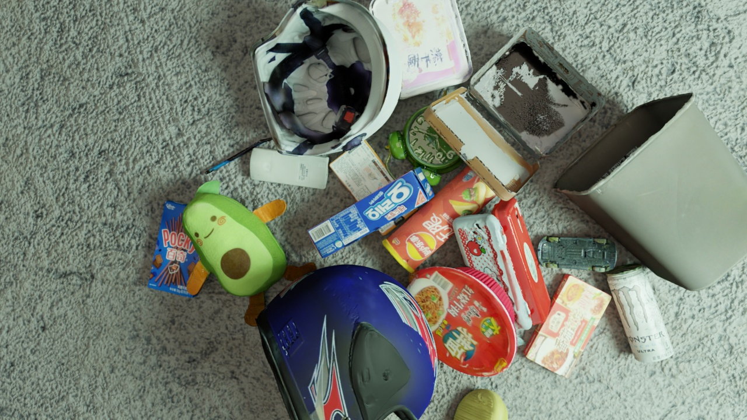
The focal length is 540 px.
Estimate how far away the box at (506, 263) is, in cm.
84.3
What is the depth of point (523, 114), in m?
0.760
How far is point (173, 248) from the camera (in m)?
0.925
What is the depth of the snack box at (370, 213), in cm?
85.7
